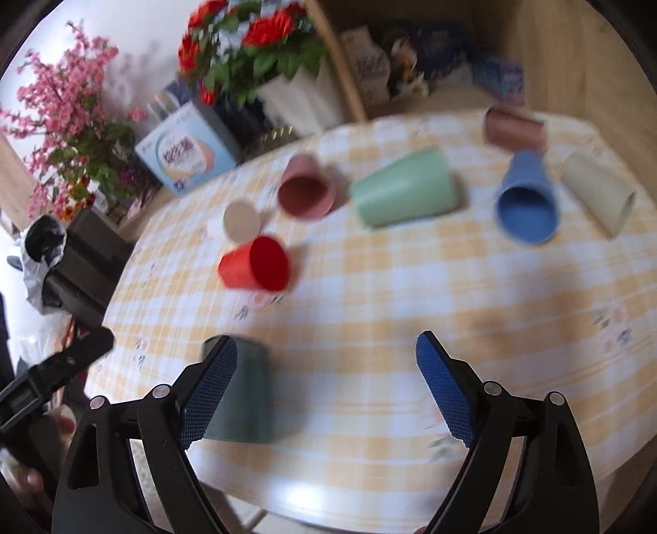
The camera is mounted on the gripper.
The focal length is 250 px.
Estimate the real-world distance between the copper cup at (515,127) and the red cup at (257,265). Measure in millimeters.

385 mm

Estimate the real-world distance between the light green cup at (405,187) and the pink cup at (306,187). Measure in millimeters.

156 mm

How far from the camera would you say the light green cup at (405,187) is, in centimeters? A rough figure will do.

23 cm

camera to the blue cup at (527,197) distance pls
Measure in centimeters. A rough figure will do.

20 cm

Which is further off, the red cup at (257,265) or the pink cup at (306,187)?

the pink cup

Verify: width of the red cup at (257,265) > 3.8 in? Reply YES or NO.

NO

